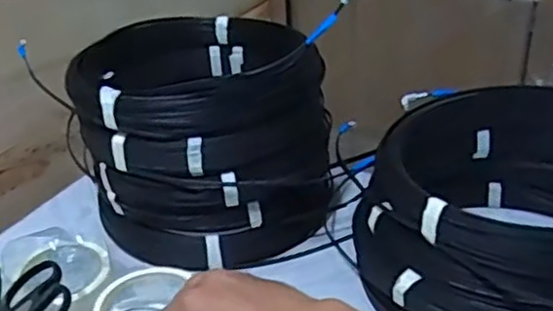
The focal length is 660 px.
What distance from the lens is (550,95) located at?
72.6 centimetres

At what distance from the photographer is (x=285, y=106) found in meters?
0.704

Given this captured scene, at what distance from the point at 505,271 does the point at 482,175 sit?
0.259 meters

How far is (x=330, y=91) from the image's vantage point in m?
1.463

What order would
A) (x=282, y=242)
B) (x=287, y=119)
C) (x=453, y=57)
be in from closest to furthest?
(x=287, y=119)
(x=282, y=242)
(x=453, y=57)

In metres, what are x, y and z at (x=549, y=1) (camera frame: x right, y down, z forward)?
(0.462, -0.261, 1.215)

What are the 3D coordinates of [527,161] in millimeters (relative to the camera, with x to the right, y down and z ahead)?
(270, 8, 758)

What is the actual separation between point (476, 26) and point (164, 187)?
0.833 meters

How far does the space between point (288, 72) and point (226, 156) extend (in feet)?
0.351

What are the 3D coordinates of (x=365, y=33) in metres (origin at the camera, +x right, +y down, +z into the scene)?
(0.177, -0.246, 1.394)

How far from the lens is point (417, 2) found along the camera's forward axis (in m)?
1.332

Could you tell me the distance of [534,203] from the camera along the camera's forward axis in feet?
2.508

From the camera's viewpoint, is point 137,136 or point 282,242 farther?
point 282,242

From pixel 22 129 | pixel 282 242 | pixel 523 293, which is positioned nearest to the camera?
pixel 523 293

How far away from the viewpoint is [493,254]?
0.540 metres

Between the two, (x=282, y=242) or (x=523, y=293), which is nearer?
(x=523, y=293)

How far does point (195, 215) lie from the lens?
2.254ft

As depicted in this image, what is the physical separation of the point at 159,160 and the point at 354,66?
33.06 inches

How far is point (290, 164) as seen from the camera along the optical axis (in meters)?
0.734

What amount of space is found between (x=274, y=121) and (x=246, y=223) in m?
0.112

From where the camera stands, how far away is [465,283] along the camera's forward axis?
55.6 centimetres

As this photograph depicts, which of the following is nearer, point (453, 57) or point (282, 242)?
point (282, 242)

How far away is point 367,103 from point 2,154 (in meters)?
0.796
